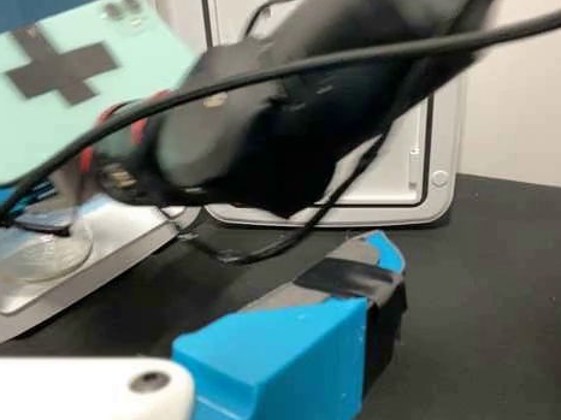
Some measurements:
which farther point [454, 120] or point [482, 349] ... point [454, 120]
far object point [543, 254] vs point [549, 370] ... point [543, 254]
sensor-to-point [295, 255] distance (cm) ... 51.9
